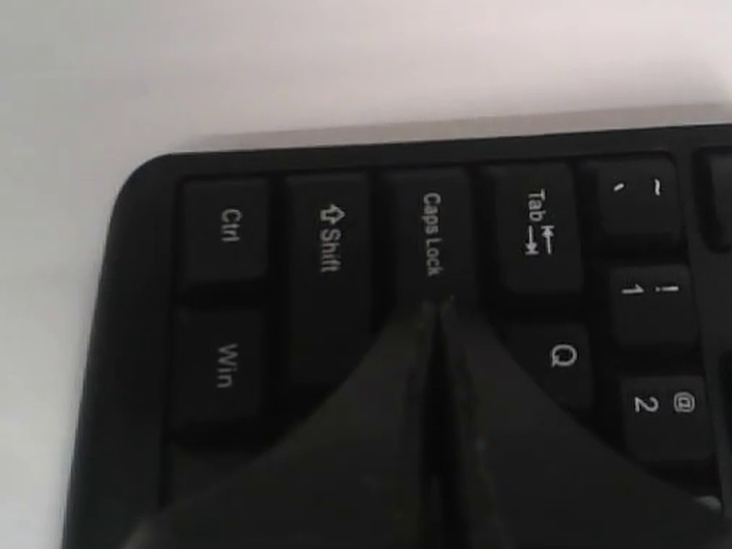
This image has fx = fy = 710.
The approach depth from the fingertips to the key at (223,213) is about 2.0 centimeters.
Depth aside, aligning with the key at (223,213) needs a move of 3.9 centimeters to the left and 2.4 centimeters up.
